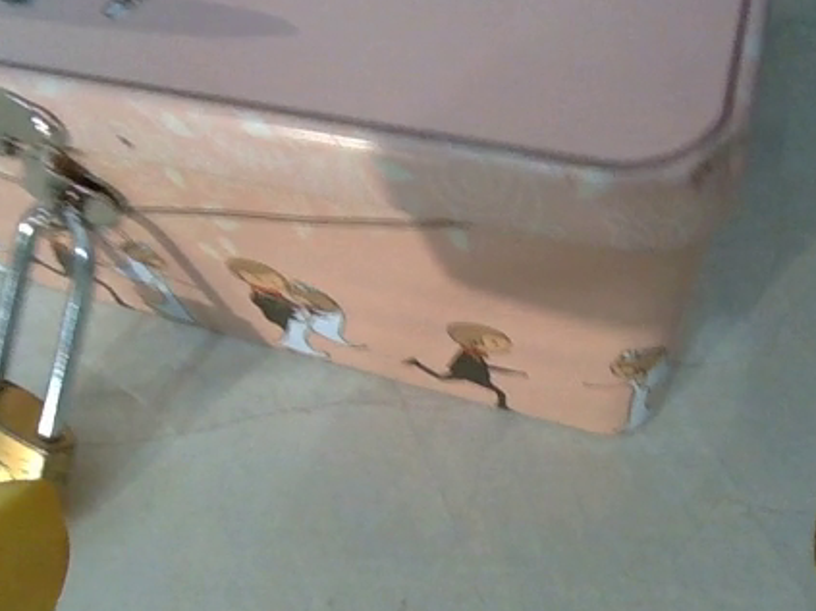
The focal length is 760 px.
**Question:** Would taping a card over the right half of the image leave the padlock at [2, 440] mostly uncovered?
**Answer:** yes

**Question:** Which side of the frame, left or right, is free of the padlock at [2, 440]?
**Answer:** right

